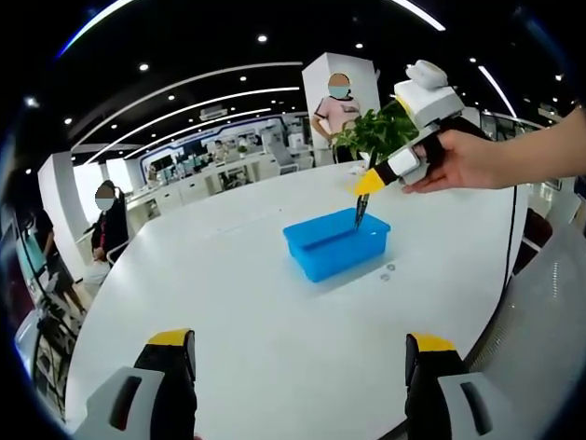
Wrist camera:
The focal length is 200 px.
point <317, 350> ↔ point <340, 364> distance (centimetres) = 3.4
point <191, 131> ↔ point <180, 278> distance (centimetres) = 555.1
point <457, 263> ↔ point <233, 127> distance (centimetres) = 564.9
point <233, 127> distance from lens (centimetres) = 484.4
